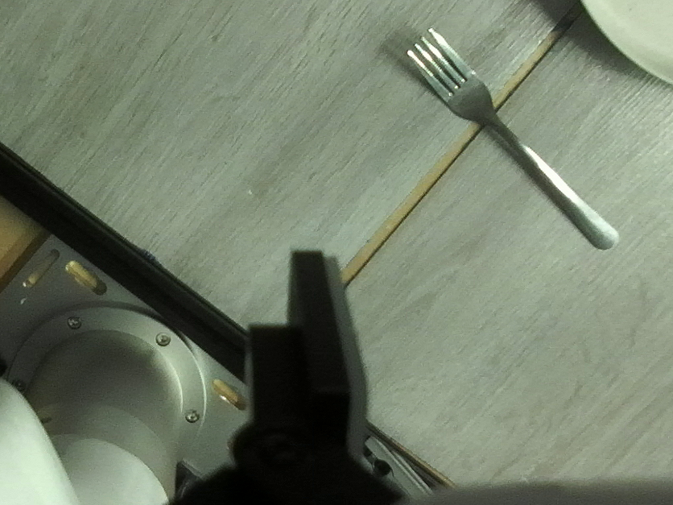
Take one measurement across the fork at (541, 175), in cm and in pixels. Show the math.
True span ~ 17.7 cm
Edges: (417, 42), (610, 248)
Span in pixels = sqrt((610 - 417)**2 + (248 - 42)**2) = 282 px
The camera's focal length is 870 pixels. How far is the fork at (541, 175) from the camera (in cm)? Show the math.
Distance = focal length * true span / span in pixels = 870 * 17.7 / 282 = 54.6 cm
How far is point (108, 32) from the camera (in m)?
0.50
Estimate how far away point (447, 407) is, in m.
0.57
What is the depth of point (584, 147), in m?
0.52
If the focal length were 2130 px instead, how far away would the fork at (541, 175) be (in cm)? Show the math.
Distance = focal length * true span / span in pixels = 2130 * 17.7 / 282 = 133.7 cm
